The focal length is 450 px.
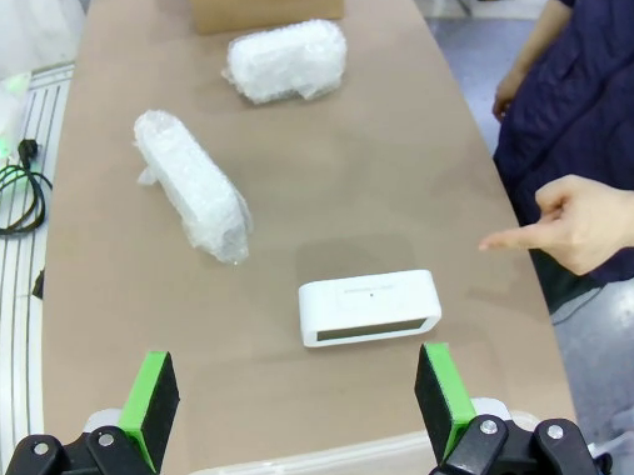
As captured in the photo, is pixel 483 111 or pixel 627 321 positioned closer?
pixel 627 321

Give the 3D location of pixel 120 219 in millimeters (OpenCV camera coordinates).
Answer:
(-246, -22, 536)

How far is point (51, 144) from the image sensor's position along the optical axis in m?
0.750

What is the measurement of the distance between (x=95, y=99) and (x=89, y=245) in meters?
0.254

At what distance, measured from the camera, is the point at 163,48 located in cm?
67.2

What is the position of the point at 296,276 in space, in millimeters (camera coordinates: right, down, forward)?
(-22, 44, 509)

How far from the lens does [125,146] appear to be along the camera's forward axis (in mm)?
584

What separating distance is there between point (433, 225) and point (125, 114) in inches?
17.94

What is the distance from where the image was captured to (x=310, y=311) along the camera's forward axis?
420mm

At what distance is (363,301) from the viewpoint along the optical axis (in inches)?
16.63

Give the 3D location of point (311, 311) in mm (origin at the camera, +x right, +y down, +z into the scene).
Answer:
(-4, 69, 420)

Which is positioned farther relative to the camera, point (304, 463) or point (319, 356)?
point (319, 356)

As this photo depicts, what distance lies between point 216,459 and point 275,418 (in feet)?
0.247

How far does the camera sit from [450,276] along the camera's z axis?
512mm

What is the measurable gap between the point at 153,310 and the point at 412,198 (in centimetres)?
33.6

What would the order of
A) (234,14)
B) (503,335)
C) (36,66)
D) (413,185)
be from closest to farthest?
(503,335)
(413,185)
(234,14)
(36,66)

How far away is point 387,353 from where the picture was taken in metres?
0.473

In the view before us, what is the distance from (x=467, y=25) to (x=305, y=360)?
2179mm

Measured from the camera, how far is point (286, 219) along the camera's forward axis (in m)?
0.539

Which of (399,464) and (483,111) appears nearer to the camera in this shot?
(399,464)

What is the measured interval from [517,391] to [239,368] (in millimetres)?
305

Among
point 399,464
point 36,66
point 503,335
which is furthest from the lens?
point 36,66

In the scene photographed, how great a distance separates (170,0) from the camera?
0.731 meters
